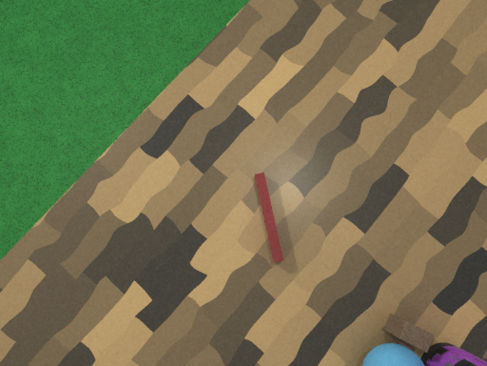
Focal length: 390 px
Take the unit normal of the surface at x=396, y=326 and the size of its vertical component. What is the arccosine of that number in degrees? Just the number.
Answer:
90
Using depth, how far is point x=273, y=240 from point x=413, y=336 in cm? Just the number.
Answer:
18.7
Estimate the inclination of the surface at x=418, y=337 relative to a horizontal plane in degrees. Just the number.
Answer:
0
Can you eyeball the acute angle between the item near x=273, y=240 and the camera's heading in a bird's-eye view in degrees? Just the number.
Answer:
13
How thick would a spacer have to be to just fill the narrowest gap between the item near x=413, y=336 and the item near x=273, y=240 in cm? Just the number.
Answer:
14.8
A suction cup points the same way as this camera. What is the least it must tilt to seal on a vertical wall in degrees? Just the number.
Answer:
82
